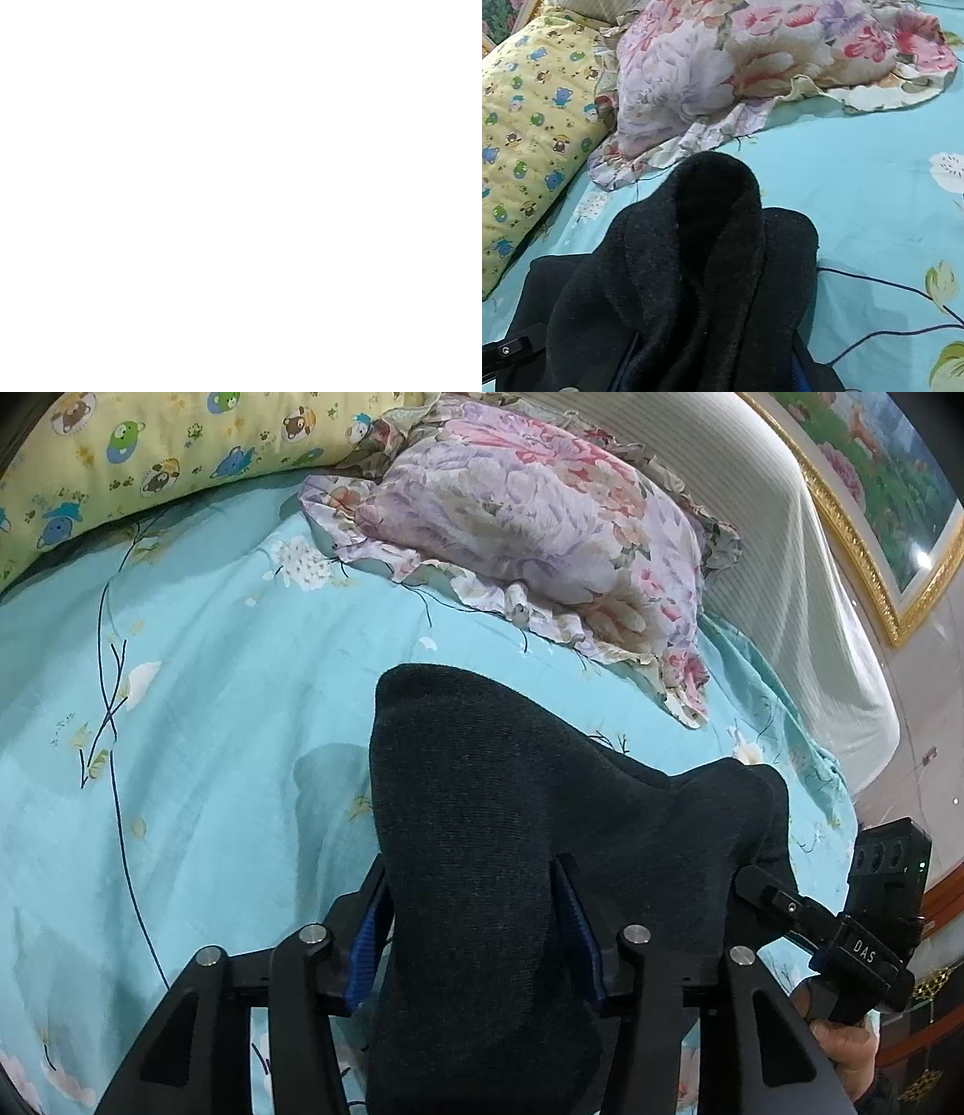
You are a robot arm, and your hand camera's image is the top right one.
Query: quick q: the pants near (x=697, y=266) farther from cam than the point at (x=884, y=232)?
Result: no
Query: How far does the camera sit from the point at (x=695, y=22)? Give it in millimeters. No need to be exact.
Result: Somewhere near 313 millimetres.
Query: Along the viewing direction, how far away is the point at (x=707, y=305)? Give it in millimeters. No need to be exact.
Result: It's 92 millimetres away.
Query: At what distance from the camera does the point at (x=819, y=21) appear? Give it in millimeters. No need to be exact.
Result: Somewhere near 238 millimetres.
